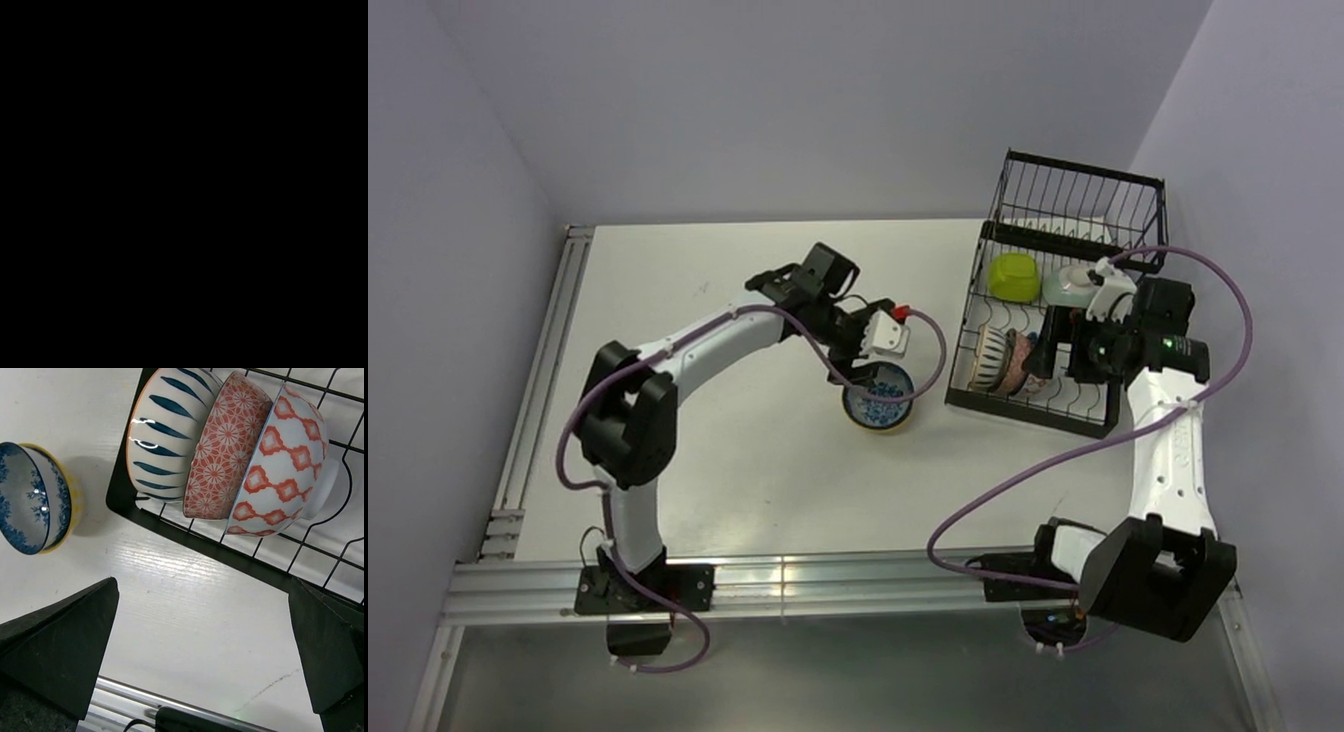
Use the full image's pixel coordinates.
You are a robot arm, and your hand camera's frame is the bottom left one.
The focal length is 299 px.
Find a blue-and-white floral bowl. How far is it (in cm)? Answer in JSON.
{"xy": [28, 497], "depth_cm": 36.3}
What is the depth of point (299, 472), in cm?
18.0
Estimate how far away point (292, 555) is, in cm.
29.7
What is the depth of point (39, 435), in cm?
37.8
